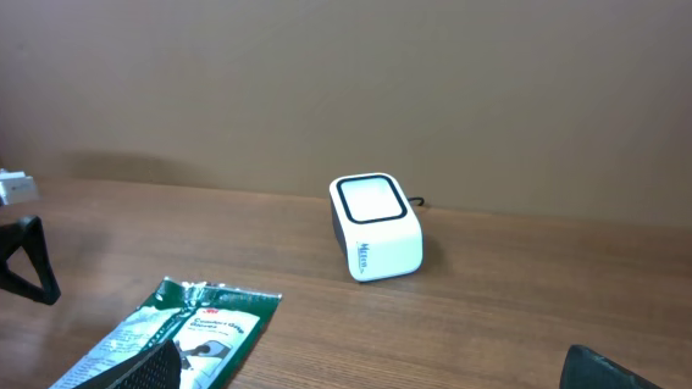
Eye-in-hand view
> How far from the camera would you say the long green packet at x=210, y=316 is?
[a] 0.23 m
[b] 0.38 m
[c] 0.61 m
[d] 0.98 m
[b]
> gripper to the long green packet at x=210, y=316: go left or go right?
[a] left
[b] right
[a]
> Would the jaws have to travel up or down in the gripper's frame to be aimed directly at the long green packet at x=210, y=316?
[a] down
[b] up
[a]
